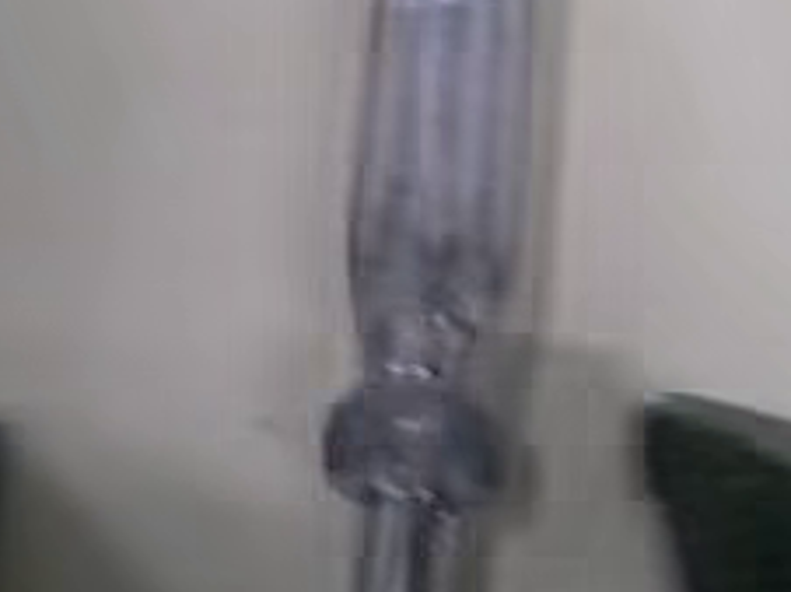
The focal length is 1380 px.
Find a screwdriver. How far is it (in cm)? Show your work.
Location: (418, 439)
Edge pixels: (326, 442), (504, 457)
Size in pixels = sqrt((504 - 326)**2 + (457 - 442)**2) = 179 px
True size ~ 1.3 cm
Distance from the camera = focal length * true size / size in pixels = 1380 * 1.3 / 179 = 10.0 cm
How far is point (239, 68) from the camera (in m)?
0.11
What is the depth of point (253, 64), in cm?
11.2
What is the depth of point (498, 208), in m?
0.10
